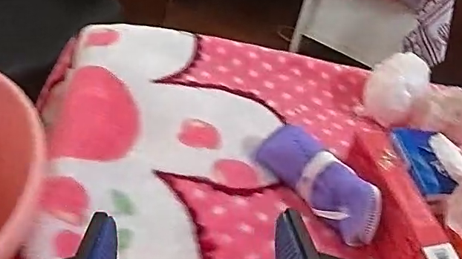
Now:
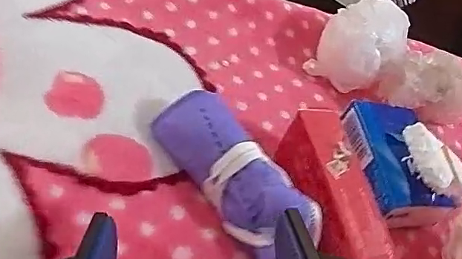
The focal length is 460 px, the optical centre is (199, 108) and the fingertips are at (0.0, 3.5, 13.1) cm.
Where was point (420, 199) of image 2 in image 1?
[446, 189]
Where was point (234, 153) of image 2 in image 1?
[317, 159]
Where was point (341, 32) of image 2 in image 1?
[379, 81]
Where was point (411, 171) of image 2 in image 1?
[438, 170]
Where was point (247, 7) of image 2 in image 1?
[308, 70]
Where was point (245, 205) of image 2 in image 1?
[329, 192]
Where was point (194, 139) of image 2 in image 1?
[289, 156]
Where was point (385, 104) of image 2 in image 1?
[418, 129]
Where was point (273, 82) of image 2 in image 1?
[333, 121]
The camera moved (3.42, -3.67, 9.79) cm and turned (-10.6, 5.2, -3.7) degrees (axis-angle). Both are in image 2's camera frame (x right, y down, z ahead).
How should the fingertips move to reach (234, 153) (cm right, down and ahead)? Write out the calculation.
In image 1: (317, 159)
Lens distortion: small
Without the rotation = (317, 159) rotated by (10.6, -5.2, 3.7) degrees = (272, 79)
Parallax in y = 79 - 153 = -74 px
Pixels from centre = 79 - 108 = -29 px
Depth = (focal length × move down - pixels from centre × move ahead) / parallax = (460 × (-3.67) - (-29) × 9.79) / (-74) = (-1688.2 - (-283.91)) / (-74) = -1404.29 / (-74) = 19.0 cm
Right of the camera = (x - centre x) × depth / focal length = (234 - 199) × 19.0 / 460 = 1.4 cm
Down from the camera = (y - centre y) × depth / focal length = (153 - 108) × 19.0 / 460 = 1.9 cm
From the fingertips = (right, down, depth) - fingertips = (1.4, 1.9, 19.0) - (0.0, 3.5, 13.1) = (1.4, -1.6, 5.9) cm
Would the fingertips close on that exact spot? no
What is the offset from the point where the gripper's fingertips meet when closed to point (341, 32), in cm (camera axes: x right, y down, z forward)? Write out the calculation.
In image 1: (379, 81)
Lens distortion: too large to triangulate
Estimated depth ≈ 28.1 cm
Right of the camera ≈ 9.1 cm
Down from the camera ≈ -4.9 cm
From the fingertips = (right, down, depth) - fingertips = (9.1, -4.9, 28.1) - (0.0, 3.5, 13.1) = (9.1, -8.4, 15.0) cm
Would the fingertips close on that exact spot? no
